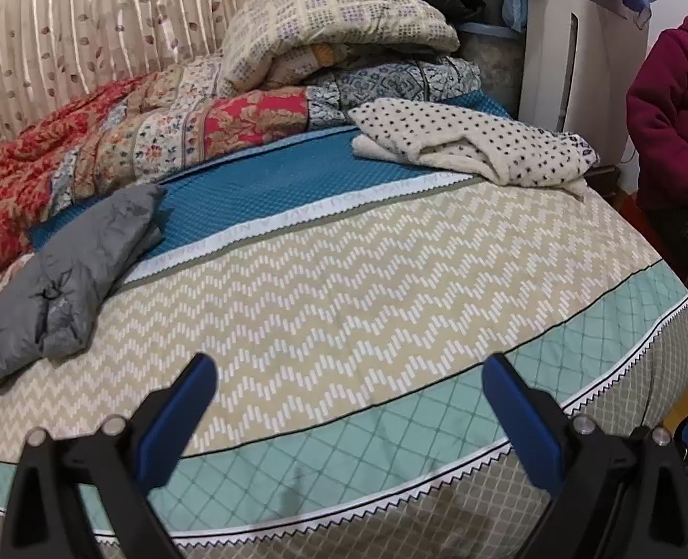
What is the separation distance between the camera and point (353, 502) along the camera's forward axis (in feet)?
0.699

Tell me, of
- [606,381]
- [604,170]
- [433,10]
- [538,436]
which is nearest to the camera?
[538,436]

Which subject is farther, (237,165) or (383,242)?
(237,165)

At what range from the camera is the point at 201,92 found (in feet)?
2.379

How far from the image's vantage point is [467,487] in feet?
0.684

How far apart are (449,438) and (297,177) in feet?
1.572

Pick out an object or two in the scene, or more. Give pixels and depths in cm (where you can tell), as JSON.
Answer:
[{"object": "folded grey jacket", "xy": [60, 280]}, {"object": "curtain", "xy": [81, 28]}, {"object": "patterned bedspread", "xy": [344, 295], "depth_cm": 36.2}]

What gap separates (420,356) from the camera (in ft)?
0.987

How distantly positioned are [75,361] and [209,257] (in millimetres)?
259

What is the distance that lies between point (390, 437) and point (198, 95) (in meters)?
0.904

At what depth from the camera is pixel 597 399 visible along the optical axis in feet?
0.758

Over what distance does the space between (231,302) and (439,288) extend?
0.242m

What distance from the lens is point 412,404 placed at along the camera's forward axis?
0.267 metres

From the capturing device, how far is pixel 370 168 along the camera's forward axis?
54.9 cm

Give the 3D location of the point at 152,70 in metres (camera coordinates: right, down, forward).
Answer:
(-0.744, -0.803, 0.891)

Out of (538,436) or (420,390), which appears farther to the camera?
(420,390)

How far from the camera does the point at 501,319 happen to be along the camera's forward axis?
314 millimetres

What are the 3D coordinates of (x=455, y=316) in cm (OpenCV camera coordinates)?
(11.6, 3.9, 32.4)
